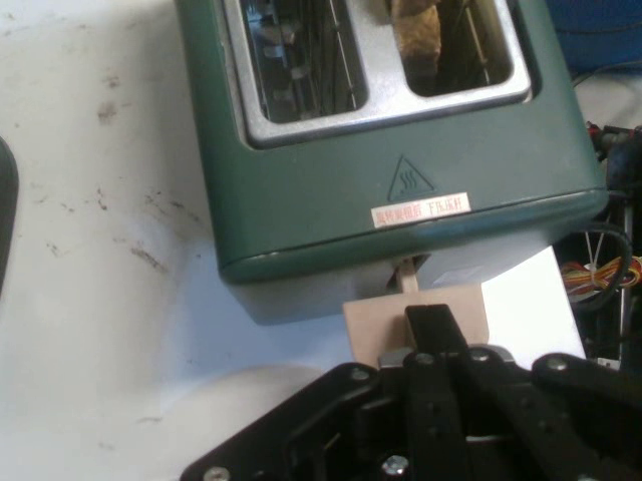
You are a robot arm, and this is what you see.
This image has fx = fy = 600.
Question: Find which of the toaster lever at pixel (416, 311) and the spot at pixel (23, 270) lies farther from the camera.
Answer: spot at pixel (23, 270)

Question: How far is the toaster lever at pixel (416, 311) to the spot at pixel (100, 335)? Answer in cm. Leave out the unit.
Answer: 21.9

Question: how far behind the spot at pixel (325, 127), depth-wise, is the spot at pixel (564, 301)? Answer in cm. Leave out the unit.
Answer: 15.0

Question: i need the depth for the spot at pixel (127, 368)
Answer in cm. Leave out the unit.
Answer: 32.9

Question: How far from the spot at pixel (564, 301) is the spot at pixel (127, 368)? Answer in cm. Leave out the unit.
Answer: 24.3

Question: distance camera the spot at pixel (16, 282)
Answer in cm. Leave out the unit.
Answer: 33.9

